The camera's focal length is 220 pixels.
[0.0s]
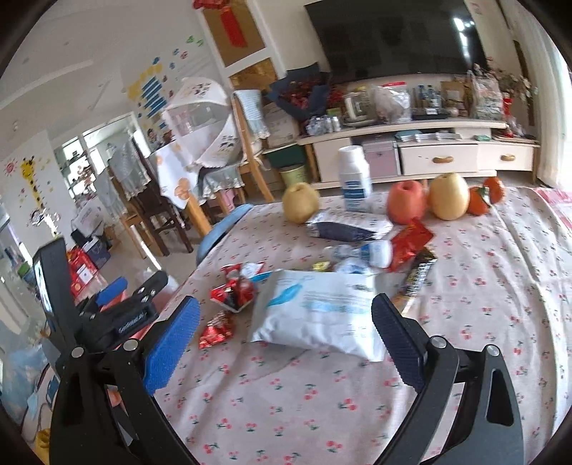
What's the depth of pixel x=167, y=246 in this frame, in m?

1.808 m

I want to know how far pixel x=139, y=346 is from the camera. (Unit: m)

0.064 m

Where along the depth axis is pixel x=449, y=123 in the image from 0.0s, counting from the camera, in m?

0.907 m

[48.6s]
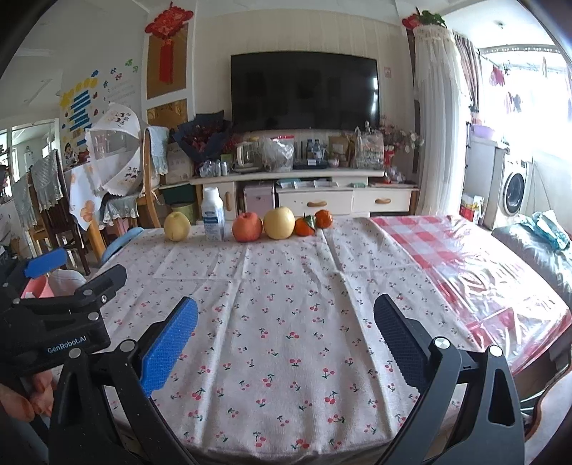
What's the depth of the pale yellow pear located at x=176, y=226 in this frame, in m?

0.534 m

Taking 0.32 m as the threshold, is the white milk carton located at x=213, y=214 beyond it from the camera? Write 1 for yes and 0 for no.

1

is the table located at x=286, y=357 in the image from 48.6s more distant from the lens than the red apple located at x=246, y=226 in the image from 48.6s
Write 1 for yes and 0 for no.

0

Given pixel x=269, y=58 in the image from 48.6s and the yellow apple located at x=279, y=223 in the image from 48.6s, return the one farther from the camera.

pixel x=269, y=58 in the image from 48.6s

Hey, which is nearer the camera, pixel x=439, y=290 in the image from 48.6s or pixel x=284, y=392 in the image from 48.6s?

pixel x=284, y=392 in the image from 48.6s

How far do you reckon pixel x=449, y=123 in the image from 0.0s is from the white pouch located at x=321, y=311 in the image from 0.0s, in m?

1.385 m

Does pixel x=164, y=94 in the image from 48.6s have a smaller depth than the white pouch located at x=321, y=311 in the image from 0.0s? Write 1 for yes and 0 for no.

0

